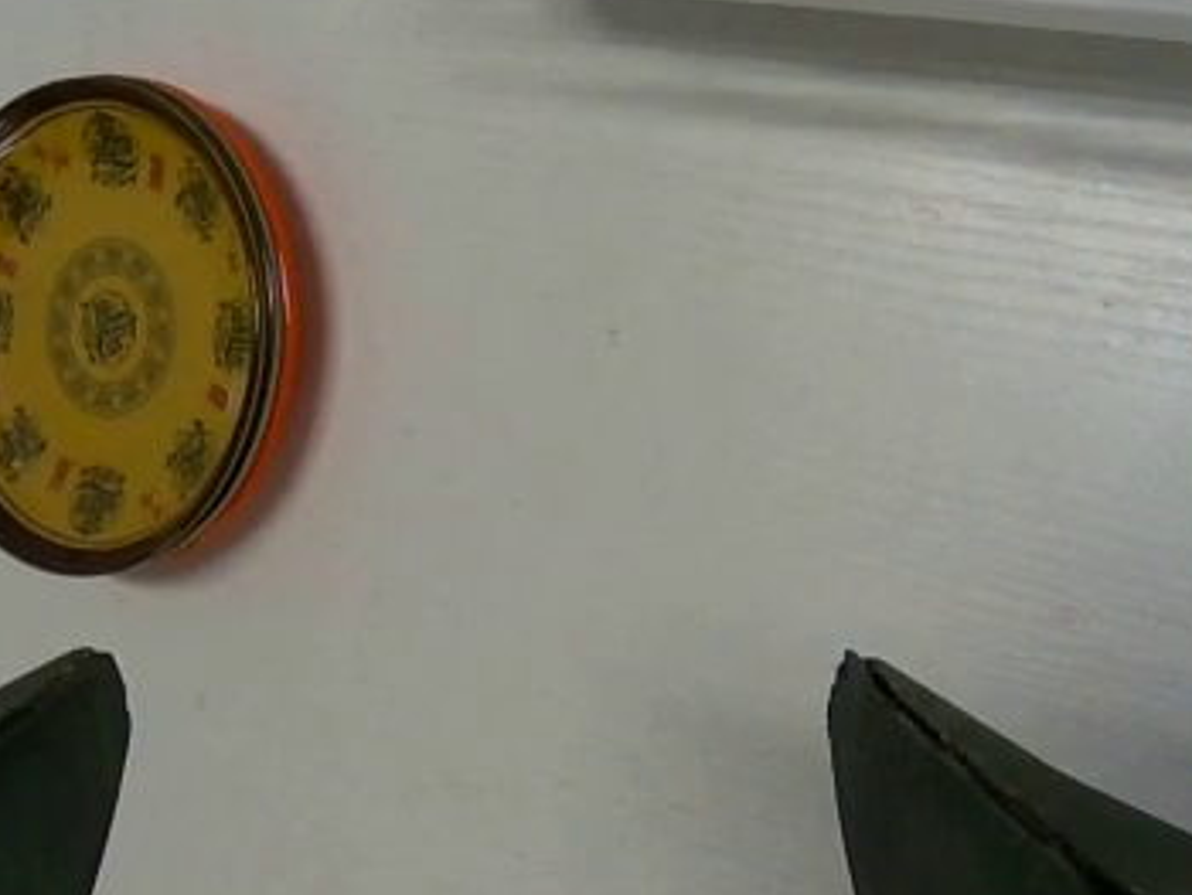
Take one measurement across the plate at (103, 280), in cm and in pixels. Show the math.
Actual span: about 14.8 cm
Edge pixels: (105, 79), (105, 570)
Span in pixels = 570 - 79 = 491 px
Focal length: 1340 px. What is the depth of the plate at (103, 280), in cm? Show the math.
Depth = focal length * actual span / span in pixels = 1340 * 14.8 / 491 = 40.4 cm
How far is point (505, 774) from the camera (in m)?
0.37
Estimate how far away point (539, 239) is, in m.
0.35
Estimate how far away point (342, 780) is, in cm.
40.1
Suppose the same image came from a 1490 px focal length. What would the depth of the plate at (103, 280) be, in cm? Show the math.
Depth = focal length * actual span / span in pixels = 1490 * 14.8 / 491 = 44.9 cm
